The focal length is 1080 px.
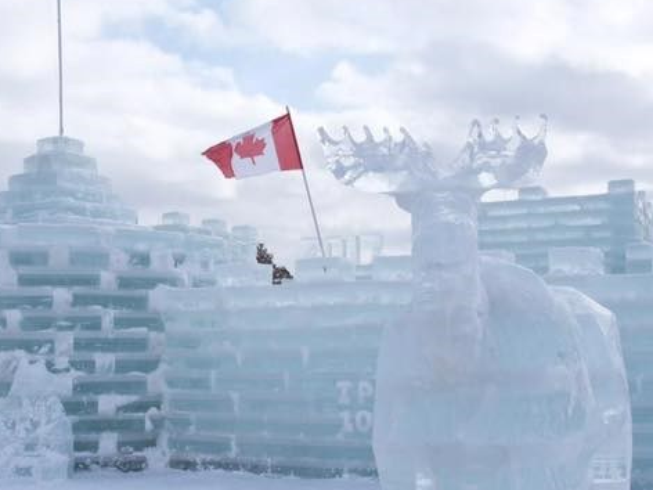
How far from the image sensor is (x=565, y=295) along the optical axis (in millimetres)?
6199

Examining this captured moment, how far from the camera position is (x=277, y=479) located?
12.8 meters

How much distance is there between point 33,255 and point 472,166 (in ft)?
30.5

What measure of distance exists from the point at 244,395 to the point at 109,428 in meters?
1.75

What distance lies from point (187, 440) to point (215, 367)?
1.04 meters

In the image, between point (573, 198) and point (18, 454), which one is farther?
point (573, 198)

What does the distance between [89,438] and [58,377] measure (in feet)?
2.85

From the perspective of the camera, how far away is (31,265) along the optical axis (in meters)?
13.4

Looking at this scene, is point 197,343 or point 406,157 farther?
point 197,343

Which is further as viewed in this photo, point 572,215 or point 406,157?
point 572,215

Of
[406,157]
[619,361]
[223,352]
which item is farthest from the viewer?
[223,352]

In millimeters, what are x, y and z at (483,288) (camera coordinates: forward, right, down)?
(5228, 744, 209)

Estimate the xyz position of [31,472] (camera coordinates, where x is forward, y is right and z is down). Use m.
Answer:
(12.56, -3.51, 2.71)

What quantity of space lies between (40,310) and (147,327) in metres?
1.45

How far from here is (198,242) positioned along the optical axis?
15015 mm

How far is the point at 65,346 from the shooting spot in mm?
13076

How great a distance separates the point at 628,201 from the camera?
590 inches

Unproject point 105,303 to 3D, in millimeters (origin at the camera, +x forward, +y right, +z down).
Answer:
(13569, -2809, 748)

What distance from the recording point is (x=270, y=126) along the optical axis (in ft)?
52.8

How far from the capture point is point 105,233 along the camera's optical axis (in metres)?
13.7

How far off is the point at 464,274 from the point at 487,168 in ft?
1.97

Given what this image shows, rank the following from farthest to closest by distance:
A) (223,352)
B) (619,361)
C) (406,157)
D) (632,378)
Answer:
(223,352) > (632,378) > (619,361) > (406,157)

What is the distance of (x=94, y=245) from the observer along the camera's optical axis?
13612 mm
